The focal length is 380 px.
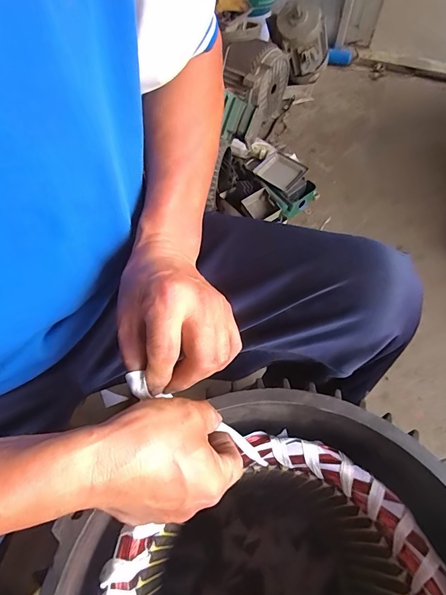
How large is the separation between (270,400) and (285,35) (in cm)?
117.4

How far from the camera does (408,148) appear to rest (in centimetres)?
126.8

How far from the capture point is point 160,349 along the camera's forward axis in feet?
0.842

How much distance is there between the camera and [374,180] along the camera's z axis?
1.147m

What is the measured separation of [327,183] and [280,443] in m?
0.919

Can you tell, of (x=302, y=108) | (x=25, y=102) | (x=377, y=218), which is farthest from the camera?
(x=302, y=108)

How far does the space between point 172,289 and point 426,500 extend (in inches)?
10.87

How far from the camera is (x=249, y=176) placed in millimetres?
988

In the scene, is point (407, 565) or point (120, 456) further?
point (407, 565)

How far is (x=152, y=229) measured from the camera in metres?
0.324

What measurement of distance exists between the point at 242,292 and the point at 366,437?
0.576 feet

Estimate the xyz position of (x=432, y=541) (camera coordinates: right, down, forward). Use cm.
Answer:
(17.7, 20.6, 31.7)

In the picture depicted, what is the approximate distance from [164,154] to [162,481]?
0.269m

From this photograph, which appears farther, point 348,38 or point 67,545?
point 348,38

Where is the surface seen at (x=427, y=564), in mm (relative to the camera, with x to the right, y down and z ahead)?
(170, 221, 312)

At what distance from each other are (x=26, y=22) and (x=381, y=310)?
0.315 meters

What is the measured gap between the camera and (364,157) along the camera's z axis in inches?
47.10

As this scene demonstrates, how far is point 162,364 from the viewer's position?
261 millimetres

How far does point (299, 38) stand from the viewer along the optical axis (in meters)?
1.104

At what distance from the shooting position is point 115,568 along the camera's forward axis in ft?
0.999

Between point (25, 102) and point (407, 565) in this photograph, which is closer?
point (25, 102)

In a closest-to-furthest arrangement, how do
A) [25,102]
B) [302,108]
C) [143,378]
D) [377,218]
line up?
[25,102] < [143,378] < [377,218] < [302,108]

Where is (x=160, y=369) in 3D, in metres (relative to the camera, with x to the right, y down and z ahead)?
(-0.044, 0.050, 0.263)
